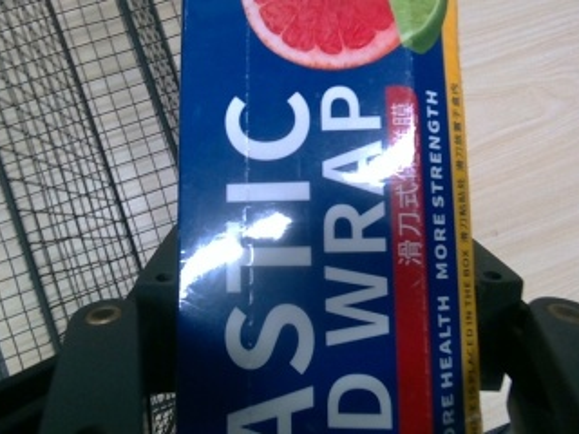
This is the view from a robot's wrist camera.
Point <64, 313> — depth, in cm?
I'd say 29.7cm.
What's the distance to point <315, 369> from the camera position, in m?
That's 0.065m.
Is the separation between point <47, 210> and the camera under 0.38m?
Yep
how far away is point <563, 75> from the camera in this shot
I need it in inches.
That's 13.5in.
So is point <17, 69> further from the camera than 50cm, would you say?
Nope
